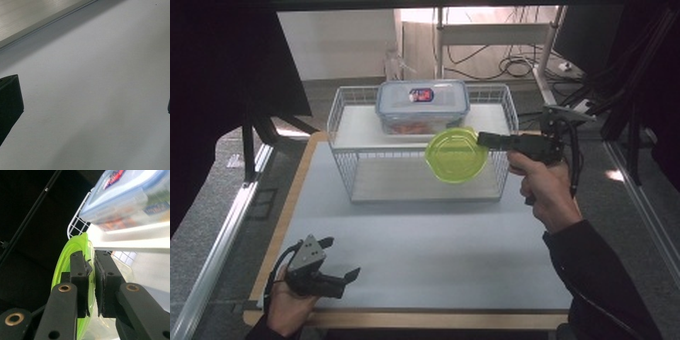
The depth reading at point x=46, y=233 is 1.24 m.
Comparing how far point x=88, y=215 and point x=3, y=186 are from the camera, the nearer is point x=88, y=215.
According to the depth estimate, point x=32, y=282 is 1.22 m from the camera.
